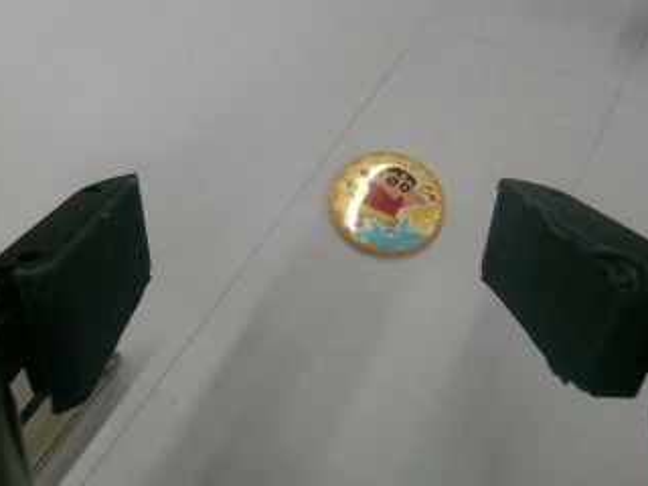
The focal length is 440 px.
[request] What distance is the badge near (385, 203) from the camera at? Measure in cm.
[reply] About 17.2 cm
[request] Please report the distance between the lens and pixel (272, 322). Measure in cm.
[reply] About 15.5 cm
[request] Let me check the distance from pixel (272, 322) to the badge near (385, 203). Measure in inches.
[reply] About 2.5 in
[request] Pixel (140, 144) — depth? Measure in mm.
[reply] About 184 mm
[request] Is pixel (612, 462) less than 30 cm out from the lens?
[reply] Yes
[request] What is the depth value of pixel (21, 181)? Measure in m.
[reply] About 0.174 m
